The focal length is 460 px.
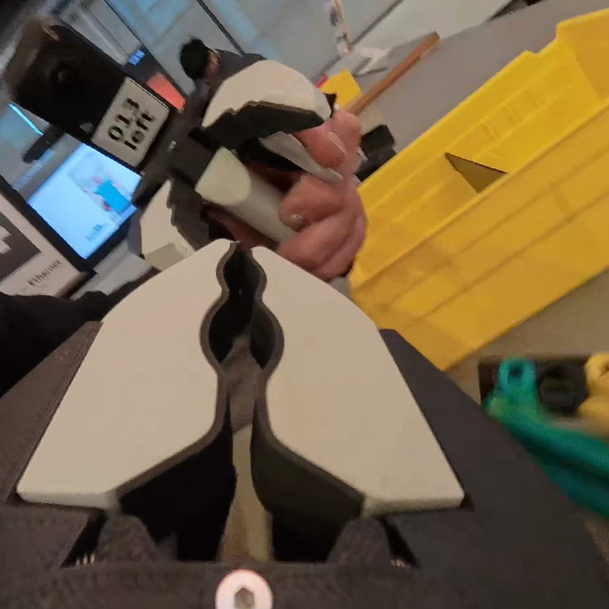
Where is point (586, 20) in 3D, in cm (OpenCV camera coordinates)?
(22.9, -23.8, 41.2)

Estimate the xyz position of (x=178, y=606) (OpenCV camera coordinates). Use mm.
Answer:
(-14, 32, 49)

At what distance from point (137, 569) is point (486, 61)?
115.4 centimetres

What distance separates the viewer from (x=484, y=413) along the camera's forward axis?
82 millimetres

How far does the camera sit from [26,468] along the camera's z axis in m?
0.062

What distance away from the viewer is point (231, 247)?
0.118 metres

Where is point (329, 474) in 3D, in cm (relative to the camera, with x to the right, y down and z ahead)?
(0.3, 2.4, 6.9)

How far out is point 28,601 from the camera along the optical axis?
47 mm

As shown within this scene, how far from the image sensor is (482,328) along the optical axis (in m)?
0.348

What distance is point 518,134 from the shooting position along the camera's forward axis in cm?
47.5

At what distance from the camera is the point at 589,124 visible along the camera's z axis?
28.4cm

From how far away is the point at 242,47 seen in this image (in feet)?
14.552

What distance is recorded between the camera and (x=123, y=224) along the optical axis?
3.739 meters
